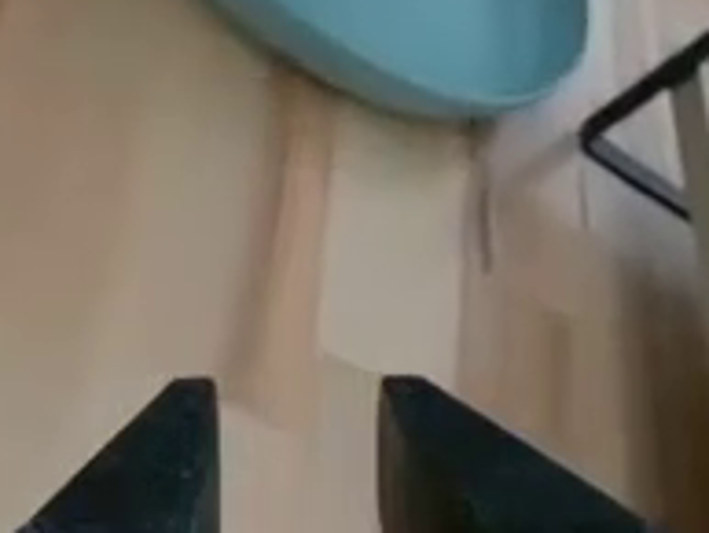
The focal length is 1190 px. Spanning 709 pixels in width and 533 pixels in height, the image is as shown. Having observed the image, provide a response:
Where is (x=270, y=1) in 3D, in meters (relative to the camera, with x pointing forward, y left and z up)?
(0.293, 0.022, 0.066)

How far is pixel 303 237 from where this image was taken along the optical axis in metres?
0.28

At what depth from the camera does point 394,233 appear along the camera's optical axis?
30.4 cm

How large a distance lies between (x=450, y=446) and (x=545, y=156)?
0.28 meters

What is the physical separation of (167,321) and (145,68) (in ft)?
0.22

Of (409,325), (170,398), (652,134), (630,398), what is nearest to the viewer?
(170,398)

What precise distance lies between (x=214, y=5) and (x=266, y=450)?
0.12 m

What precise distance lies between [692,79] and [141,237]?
0.610ft

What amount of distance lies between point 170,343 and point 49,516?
16.5 cm

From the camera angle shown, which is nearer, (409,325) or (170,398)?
(170,398)

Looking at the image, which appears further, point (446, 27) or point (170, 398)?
point (446, 27)

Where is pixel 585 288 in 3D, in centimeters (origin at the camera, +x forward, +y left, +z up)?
(34.7, -6.3, -0.6)

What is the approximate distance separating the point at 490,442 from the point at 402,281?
0.20 metres

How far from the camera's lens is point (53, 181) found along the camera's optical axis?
0.24 meters

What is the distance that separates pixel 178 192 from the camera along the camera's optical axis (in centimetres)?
26.2

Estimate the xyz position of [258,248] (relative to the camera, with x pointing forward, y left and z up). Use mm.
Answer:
(270, 23, 4)

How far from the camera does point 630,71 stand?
433 millimetres

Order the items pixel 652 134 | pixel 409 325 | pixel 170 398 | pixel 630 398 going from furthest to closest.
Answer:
pixel 652 134
pixel 630 398
pixel 409 325
pixel 170 398

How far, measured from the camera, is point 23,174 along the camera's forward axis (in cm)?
23.6

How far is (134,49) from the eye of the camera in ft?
0.90

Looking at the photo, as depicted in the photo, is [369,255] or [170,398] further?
[369,255]

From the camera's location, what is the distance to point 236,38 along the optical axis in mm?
301

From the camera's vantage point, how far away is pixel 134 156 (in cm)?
25.8
